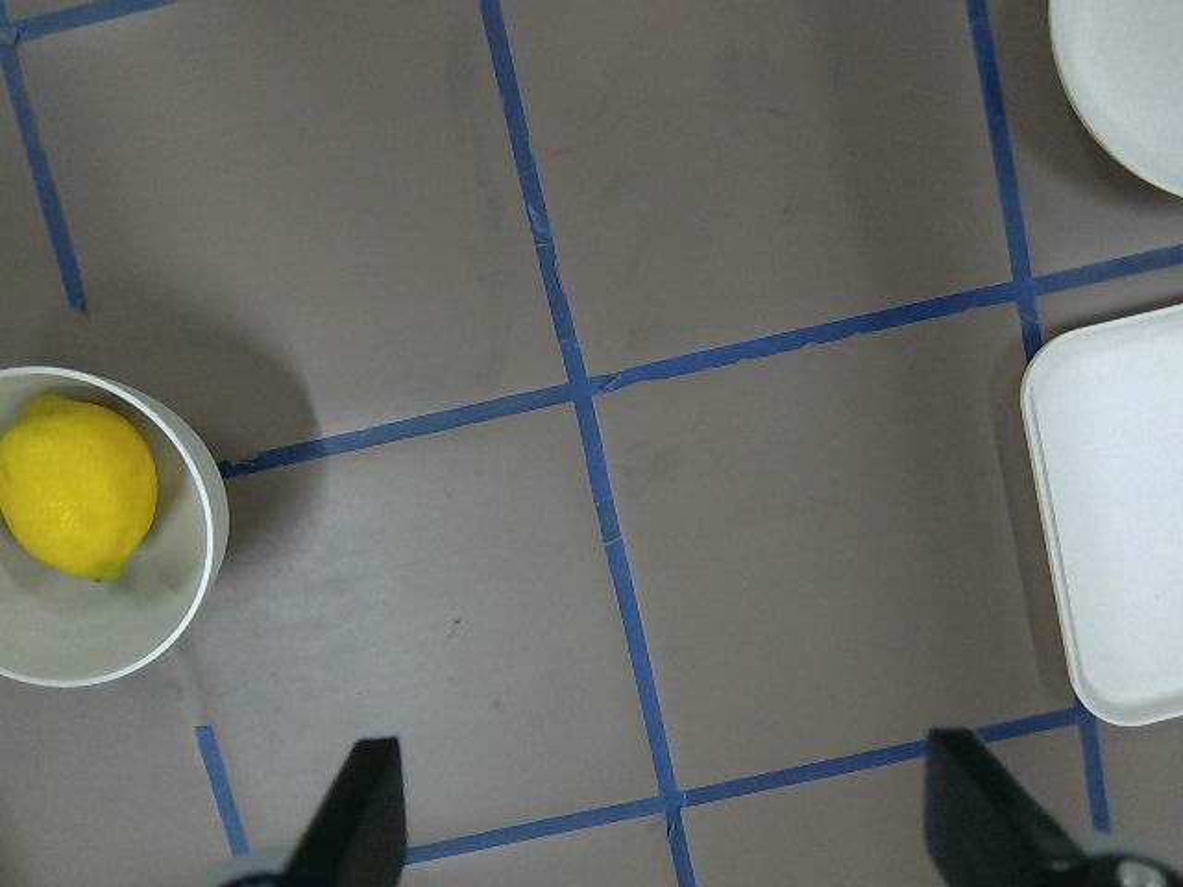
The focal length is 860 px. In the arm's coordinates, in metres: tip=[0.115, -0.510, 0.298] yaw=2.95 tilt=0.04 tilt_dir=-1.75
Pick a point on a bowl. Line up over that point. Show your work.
Bowl: at (71, 632)
Going straight down, the gripper lands at: (620, 510)
Offset right in the picture ≈ -0.279 m
Offset up in the picture ≈ -0.051 m
Picture right, in the arm's axes = (cos(yaw), sin(yaw)) = (cos(2.95), sin(2.95)) = (-0.982, 0.190)
Picture up, in the arm's axes = (-sin(yaw), cos(yaw)) = (-0.190, -0.982)
Move = offset right × picture right + offset up × picture up = -0.279 × (-0.982, 0.190) + (-0.051) × (-0.190, -0.982) = (0.284, -0.003) m
Goal = tip + move = (0.115, -0.510) + (0.284, -0.003) = (0.399, -0.513) m
Distance to move = √(0.284² + (-0.003)²) = 0.284 m
Lined up to begin with (within 0.02 m)? 0.284 ≥ 0.02, so no
